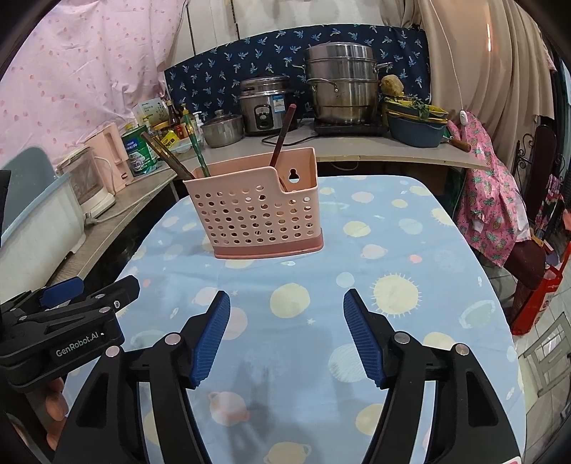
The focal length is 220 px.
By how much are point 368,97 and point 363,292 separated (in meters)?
0.720

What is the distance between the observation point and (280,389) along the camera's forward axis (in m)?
0.191

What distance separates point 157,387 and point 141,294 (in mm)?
353

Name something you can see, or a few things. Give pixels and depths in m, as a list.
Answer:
- pink perforated utensil holder (255,214): 0.304 m

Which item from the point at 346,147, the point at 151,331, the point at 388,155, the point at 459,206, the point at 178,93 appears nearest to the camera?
the point at 151,331

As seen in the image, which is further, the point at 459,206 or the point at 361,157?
the point at 459,206

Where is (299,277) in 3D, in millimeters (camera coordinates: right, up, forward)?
(17, -53, 307)

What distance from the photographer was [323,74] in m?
0.605

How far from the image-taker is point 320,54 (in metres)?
0.561

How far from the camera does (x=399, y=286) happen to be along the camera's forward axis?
263 mm

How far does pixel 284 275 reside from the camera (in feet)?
1.028

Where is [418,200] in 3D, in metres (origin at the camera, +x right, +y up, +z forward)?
(0.284, 0.086, 0.413)

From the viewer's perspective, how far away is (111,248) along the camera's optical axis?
523mm

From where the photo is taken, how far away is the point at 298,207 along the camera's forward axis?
0.299m

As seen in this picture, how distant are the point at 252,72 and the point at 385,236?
107.3 centimetres

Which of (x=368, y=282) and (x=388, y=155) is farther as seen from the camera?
(x=388, y=155)

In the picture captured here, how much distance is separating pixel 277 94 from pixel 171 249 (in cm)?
71.9

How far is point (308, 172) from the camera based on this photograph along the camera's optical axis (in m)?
0.322
